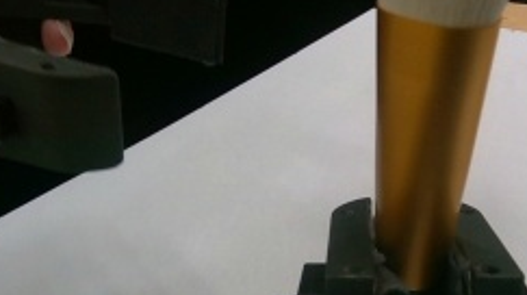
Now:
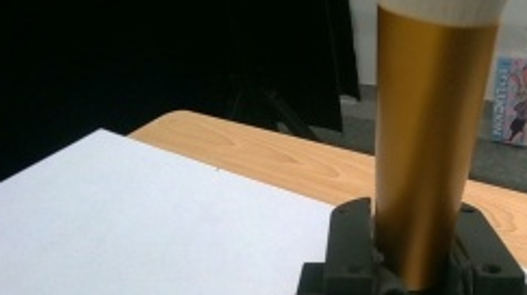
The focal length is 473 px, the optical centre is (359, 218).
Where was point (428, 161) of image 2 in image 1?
on the gripper
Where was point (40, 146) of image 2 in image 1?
[264, 55]
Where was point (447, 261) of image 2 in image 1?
on the gripper
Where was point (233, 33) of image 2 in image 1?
out of view
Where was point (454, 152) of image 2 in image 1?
on the gripper
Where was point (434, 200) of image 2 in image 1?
on the gripper
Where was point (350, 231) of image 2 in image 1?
on the gripper
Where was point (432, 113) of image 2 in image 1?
on the gripper
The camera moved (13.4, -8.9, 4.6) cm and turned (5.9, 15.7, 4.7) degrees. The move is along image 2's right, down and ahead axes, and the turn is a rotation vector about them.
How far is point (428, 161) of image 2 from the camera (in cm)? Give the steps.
In image 1: it moves with the camera, so can't triangulate
Depth ~ 7.2 cm
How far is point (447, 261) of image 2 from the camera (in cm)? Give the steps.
In image 1: it moves with the camera, so can't triangulate
Depth ~ 8.7 cm
